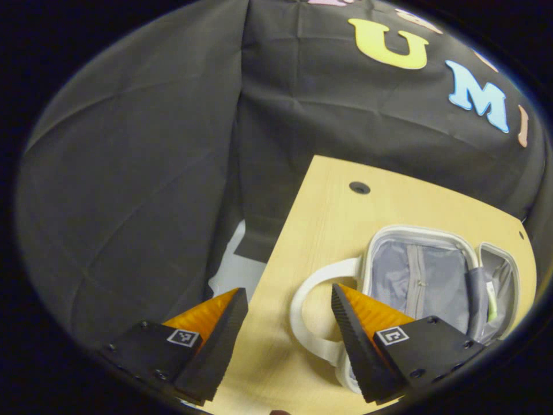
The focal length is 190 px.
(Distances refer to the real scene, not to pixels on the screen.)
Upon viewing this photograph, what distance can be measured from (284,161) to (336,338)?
83.2cm

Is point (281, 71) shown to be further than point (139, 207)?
Yes

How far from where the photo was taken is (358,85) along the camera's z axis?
52.6 centimetres

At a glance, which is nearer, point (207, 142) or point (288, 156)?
point (207, 142)

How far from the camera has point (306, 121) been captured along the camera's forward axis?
713 millimetres

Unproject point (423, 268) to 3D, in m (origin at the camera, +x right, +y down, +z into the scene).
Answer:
(0.245, 0.118, 0.216)

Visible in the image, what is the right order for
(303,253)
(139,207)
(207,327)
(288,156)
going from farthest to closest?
(288,156) → (139,207) → (303,253) → (207,327)

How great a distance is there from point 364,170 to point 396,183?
116mm

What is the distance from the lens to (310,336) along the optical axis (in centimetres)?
16.1

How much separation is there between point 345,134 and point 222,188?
61.0 centimetres

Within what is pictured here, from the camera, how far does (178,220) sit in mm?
563

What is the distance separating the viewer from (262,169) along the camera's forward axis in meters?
0.938

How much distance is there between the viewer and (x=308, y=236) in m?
0.315

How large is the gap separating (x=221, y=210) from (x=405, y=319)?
900mm

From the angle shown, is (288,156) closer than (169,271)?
No

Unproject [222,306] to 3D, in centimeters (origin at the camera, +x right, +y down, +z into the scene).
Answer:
(-3.7, 7.5, 10.2)

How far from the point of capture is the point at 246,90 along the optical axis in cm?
70.0

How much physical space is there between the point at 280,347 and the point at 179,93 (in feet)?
2.337

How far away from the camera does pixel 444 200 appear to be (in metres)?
0.436

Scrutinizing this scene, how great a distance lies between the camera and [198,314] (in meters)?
0.087

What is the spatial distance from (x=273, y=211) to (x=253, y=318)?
2.927 feet

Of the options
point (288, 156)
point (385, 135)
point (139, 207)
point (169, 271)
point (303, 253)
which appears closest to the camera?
point (303, 253)

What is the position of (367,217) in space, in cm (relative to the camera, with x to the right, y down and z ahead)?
(19.9, 2.5, 36.3)
